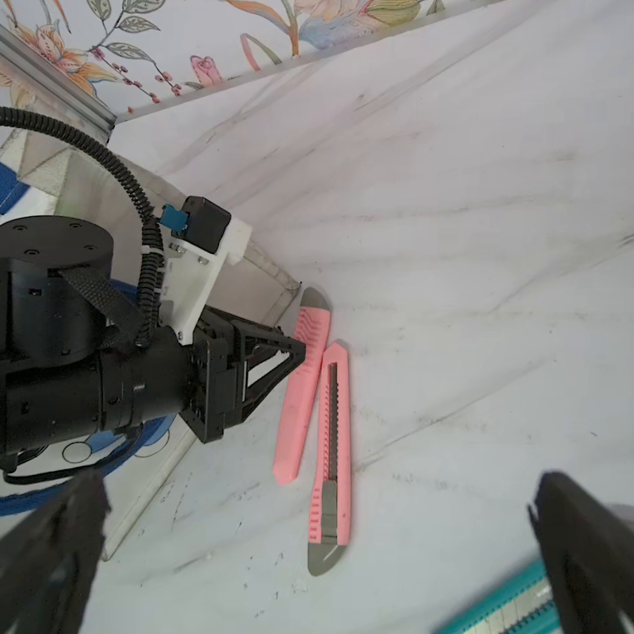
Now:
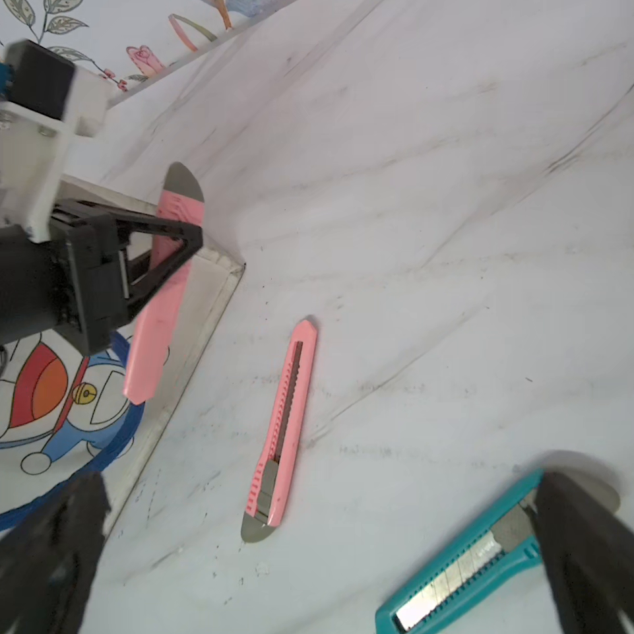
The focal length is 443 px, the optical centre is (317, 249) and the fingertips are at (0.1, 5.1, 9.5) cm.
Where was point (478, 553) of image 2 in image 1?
[537, 593]
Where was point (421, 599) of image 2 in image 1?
[473, 633]
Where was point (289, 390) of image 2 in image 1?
[344, 412]
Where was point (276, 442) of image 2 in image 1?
[328, 463]
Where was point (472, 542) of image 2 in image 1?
[532, 583]
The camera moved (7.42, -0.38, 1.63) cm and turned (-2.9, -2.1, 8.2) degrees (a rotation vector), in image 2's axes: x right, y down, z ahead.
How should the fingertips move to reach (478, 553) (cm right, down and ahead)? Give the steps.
Match in image 1: (537, 593)
Lens distortion: small
Corrected for the turn = (537, 593) rotated by (2.9, 2.1, -8.2) degrees = (594, 530)
Disparity in x = 594 - 478 = 116 px
Pixels from centre = 594 - 317 = 277 px
Depth = (focal length × move right - pixels from centre × move ahead) / disparity = (443 × 7.42 - 277 × 1.63) / 116 = (3287.06 - 451.51) / 116 = 2835.55 / 116 = 24.4 cm
Right of the camera ≈ 9.0 cm
Down from the camera ≈ 15.6 cm
From the fingertips = (right, down, depth) - fingertips = (9.0, 15.6, 24.4) - (0.1, 5.1, 9.5) = (8.9, 10.5, 14.9) cm
Between the fingers? no
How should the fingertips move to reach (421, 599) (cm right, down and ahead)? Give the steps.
Match in image 1: (473, 633)
Lens distortion: small
Corrected for the turn = (473, 633) rotated by (2.9, 2.1, -8.2) degrees = (535, 575)
Disparity in x = 535 - 421 = 114 px
Pixels from centre = 535 - 317 = 218 px
Depth = (focal length × move right - pixels from centre × move ahead) / disparity = (443 × 7.42 - 218 × 1.63) / 114 = (3287.06 - 355.34) / 114 = 2931.72 / 114 = 25.7 cm
Right of the camera ≈ 6.1 cm
Down from the camera ≈ 19.0 cm
From the fingertips = (right, down, depth) - fingertips = (6.1, 19.0, 25.7) - (0.1, 5.1, 9.5) = (6.0, 13.9, 16.2) cm
Between the fingers? no
